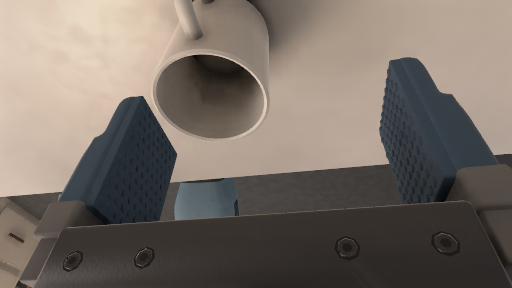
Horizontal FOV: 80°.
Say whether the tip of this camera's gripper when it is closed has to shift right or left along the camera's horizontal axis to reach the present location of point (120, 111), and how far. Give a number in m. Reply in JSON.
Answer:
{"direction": "left", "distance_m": 0.057}

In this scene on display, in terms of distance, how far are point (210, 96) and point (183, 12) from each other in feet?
0.34

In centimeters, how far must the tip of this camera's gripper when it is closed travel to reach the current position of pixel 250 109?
12.9

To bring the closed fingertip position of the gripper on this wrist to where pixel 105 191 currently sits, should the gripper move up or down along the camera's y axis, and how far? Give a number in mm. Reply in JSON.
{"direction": "down", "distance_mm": 27}

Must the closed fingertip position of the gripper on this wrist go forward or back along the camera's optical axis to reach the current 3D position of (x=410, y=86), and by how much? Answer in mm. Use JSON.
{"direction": "back", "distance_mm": 33}

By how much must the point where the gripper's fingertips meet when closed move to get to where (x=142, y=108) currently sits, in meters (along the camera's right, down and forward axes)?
(-0.050, -0.002, -0.009)

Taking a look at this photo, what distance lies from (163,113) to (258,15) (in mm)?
115

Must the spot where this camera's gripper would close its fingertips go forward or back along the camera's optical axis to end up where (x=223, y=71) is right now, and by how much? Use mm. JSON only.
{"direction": "forward", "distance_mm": 178}

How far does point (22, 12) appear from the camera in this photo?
27.7 centimetres

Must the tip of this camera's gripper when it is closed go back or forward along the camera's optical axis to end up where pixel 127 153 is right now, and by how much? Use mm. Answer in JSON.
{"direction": "back", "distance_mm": 22}

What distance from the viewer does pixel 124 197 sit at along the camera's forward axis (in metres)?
0.10

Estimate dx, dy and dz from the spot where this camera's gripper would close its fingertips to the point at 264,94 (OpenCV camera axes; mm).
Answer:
(2, -22, 85)

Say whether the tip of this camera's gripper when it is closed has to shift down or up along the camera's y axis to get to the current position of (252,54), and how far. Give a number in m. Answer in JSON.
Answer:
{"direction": "up", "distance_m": 0.049}

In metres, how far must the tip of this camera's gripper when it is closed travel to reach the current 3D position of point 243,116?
0.13

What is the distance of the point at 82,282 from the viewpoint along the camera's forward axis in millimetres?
66

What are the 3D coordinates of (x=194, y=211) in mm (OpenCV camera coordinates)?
(-137, 151, 685)

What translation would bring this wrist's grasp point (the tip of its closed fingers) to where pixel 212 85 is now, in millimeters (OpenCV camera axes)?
(-46, -44, 164)

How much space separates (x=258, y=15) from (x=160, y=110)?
0.377 feet

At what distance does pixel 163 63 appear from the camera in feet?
0.66

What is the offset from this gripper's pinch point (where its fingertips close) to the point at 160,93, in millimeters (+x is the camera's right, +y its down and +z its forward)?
(-76, -25, 98)
